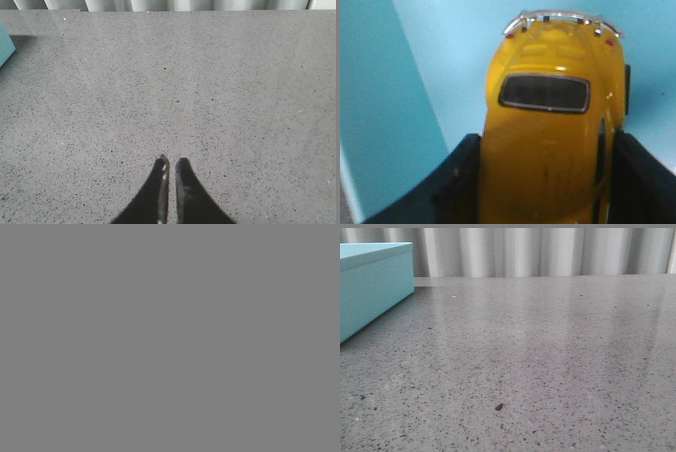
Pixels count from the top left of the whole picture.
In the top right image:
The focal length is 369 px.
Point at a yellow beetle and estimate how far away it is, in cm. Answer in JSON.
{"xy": [547, 157], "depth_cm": 9.4}
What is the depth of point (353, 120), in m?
0.203
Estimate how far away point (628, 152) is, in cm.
9.9
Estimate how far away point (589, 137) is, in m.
0.095
